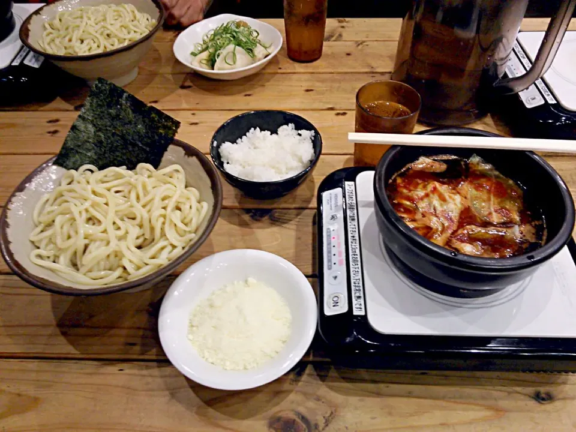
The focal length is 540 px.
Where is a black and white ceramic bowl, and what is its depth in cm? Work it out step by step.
Position in the image: (264, 125)
Edge pixels: (211, 141), (317, 161)
Size in the image = √((317 − 211)² + (161 − 141)²) = 108 px
True size ≈ 11.2 cm
Depth = focal length × true size / size in the image = 540 × 11.2 / 108 = 56.0 cm
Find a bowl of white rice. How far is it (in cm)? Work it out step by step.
Position in the image: (266, 152)
Edge pixels: (211, 155), (321, 149)
Size in the image = √((321 − 211)² + (155 − 149)²) = 110 px
True size ≈ 11.5 cm
Depth = focal length × true size / size in the image = 540 × 11.5 / 110 = 56.5 cm
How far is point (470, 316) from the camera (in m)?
0.425
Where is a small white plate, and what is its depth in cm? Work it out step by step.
Position in the image: (218, 279)
Edge pixels: (161, 338), (313, 292)
Size in the image = √((313 − 161)² + (338 − 292)²) = 159 px
True size ≈ 13.1 cm
Depth = focal length × true size / size in the image = 540 × 13.1 / 159 = 44.5 cm
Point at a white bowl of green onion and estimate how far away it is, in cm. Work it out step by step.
Position in the image: (227, 46)
Edge pixels: (173, 50), (281, 42)
Size in the image = √((281 − 173)² + (50 − 42)²) = 108 px
True size ≈ 14.2 cm
Depth = focal length × true size / size in the image = 540 × 14.2 / 108 = 71.0 cm
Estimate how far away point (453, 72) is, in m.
0.571
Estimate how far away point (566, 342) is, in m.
0.412
